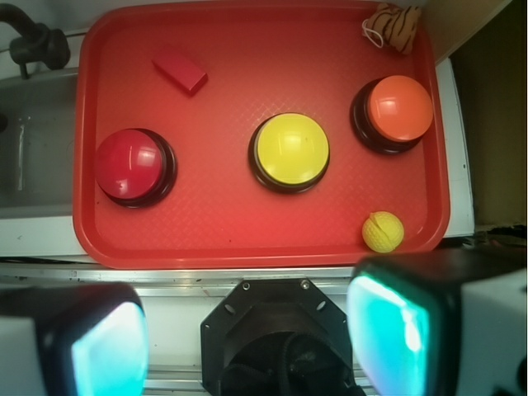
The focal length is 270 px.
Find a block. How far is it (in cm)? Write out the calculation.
Location: (180, 69)
Endpoints: (170, 80), (189, 58)
Apparent size = sqrt((189 - 170)**2 + (80 - 58)**2) = 29 px
Actual size ~ 3.2 cm
Depth = focal length * actual size / apparent size = 270 * 3.2 / 29 = 29.8 cm
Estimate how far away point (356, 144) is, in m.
0.301
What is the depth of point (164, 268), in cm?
28.5
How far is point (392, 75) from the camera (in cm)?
28.0
